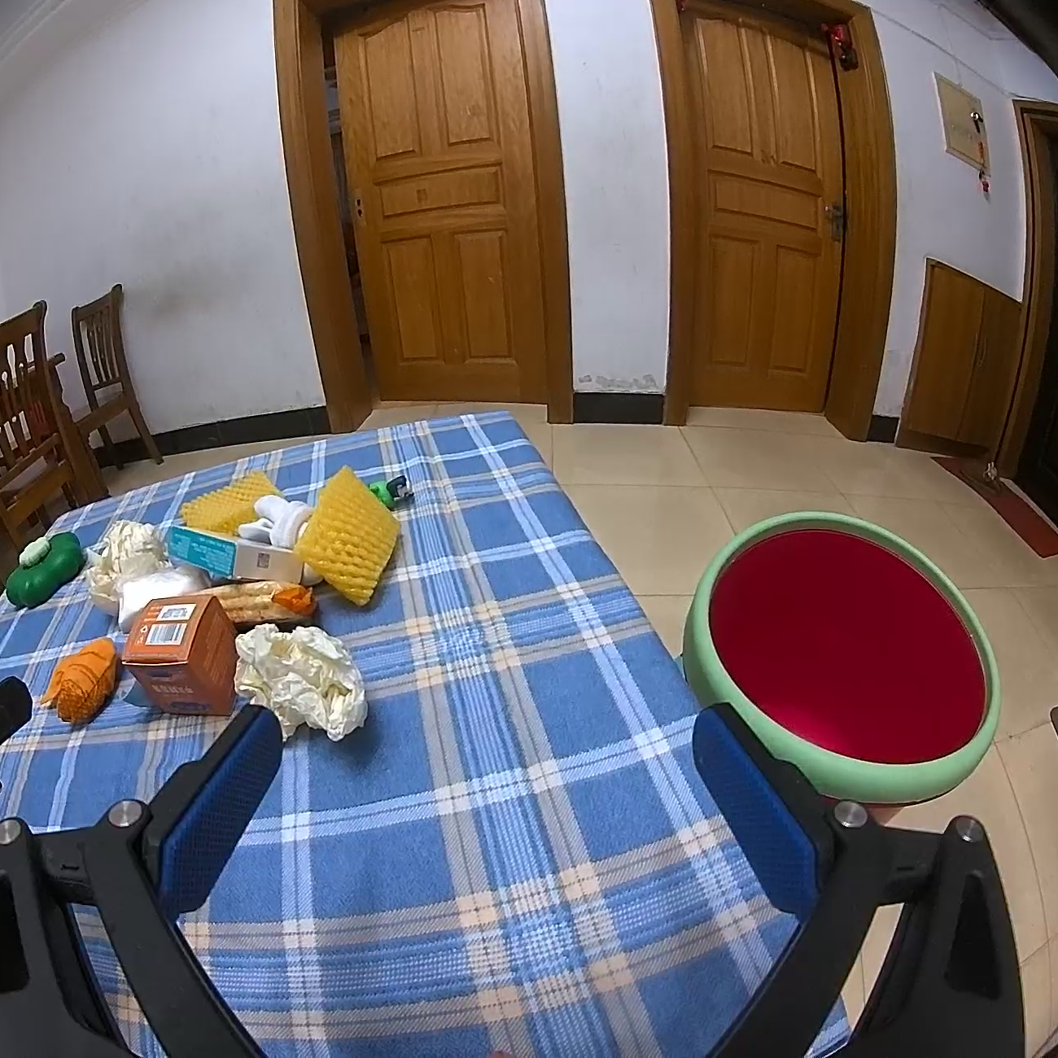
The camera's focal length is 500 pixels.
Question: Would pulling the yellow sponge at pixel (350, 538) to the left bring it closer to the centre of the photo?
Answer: No.

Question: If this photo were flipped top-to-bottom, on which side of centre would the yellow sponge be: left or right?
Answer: Left.

